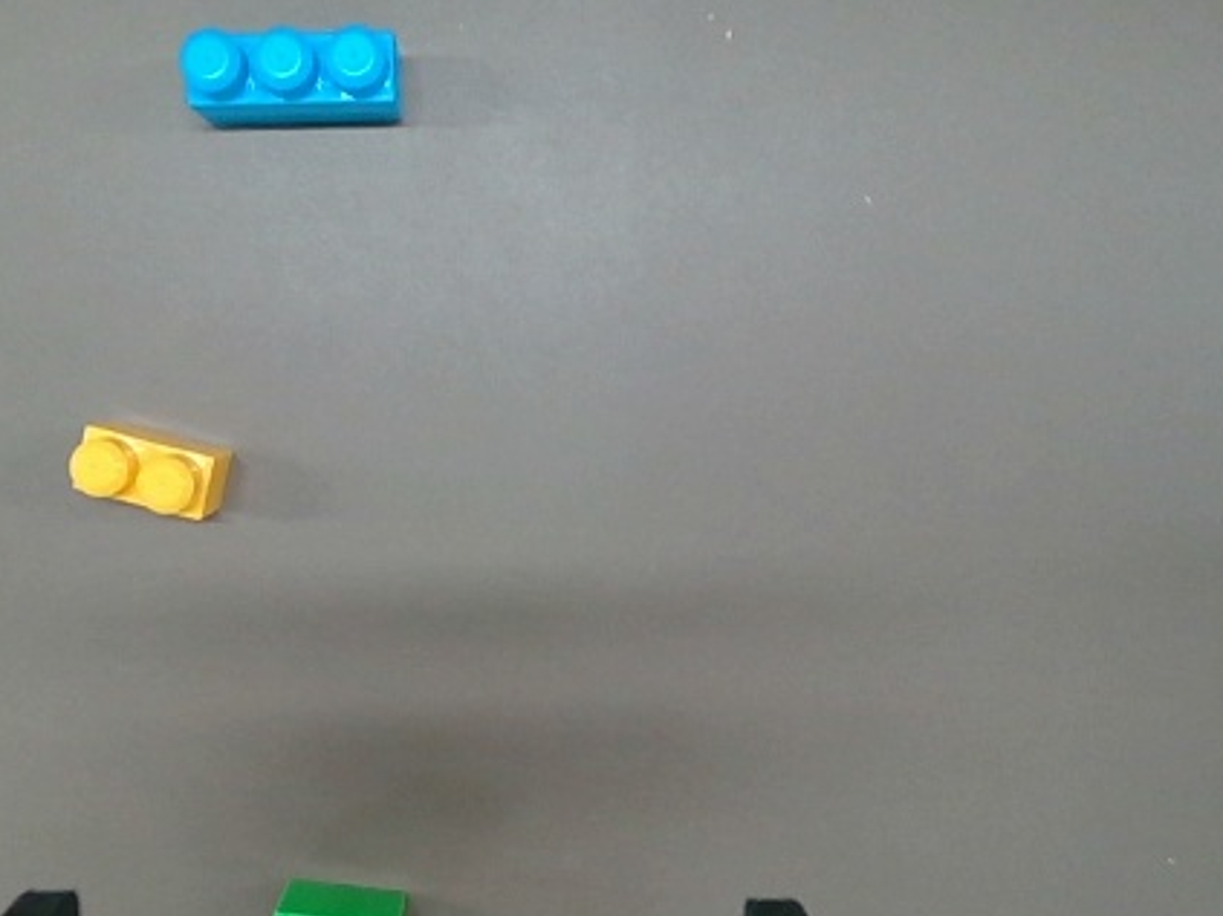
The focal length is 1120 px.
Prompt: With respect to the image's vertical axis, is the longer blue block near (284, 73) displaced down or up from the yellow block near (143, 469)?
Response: up

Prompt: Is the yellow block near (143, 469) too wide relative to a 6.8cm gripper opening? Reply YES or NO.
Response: NO

